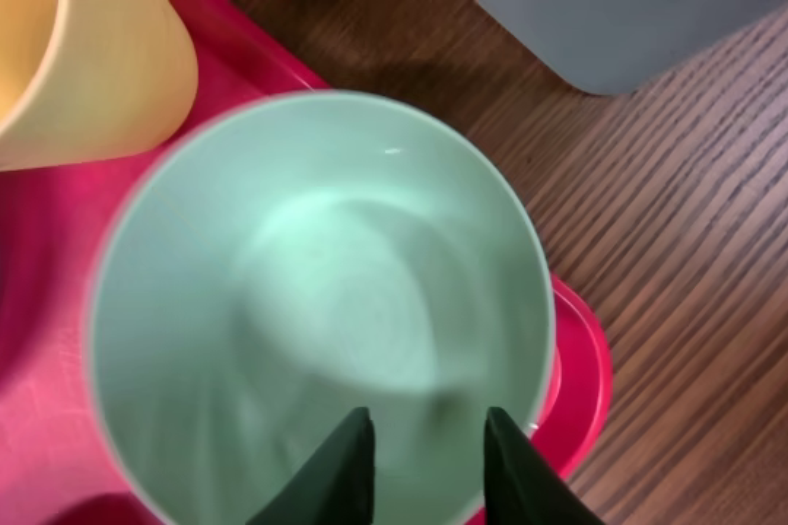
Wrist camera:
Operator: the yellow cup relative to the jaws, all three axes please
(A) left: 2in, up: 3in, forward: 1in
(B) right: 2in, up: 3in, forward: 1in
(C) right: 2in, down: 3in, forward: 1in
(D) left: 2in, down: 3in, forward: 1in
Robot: A
